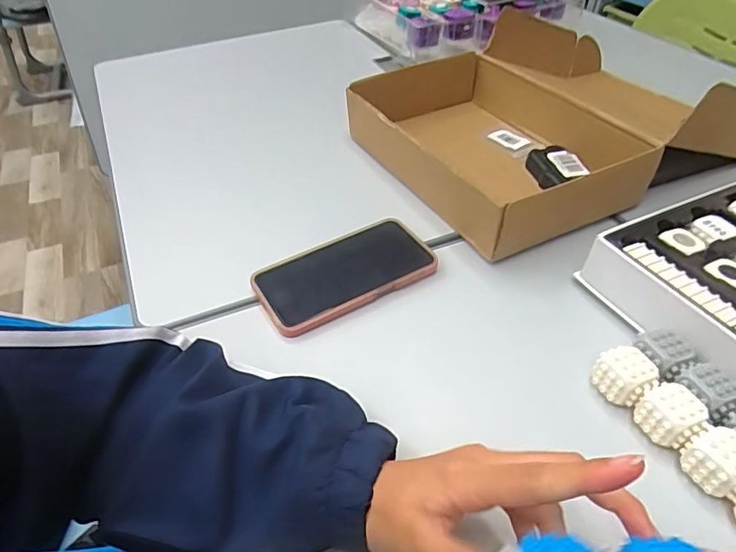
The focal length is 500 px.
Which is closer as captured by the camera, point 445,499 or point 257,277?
point 445,499

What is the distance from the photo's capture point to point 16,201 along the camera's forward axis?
1562mm

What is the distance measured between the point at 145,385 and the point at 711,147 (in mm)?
623

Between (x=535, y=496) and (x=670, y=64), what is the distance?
1146 mm

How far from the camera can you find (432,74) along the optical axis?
68.2cm

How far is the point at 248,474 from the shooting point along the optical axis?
0.957 ft

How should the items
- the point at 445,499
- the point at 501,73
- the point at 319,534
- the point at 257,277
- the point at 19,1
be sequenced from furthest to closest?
1. the point at 19,1
2. the point at 501,73
3. the point at 257,277
4. the point at 319,534
5. the point at 445,499

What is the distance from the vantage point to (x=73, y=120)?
6.409ft

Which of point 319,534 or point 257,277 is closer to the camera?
point 319,534

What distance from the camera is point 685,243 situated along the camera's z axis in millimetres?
448

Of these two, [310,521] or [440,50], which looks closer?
[310,521]

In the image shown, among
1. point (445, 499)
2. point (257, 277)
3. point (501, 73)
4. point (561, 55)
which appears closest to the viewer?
point (445, 499)

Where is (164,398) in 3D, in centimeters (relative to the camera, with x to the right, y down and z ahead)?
(-12.8, 7.7, 30.6)

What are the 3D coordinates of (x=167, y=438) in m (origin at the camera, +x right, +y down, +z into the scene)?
(-0.121, 0.098, 0.296)

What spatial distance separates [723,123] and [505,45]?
31.5cm

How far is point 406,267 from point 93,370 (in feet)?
0.895

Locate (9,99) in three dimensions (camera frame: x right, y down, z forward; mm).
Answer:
(-1509, -741, 2022)

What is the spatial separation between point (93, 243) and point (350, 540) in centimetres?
143.2

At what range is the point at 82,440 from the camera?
0.306 m

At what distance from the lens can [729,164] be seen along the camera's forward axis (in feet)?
2.086

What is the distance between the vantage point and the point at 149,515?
0.960 ft

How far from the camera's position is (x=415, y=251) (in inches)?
19.10

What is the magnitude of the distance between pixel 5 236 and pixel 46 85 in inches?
39.28
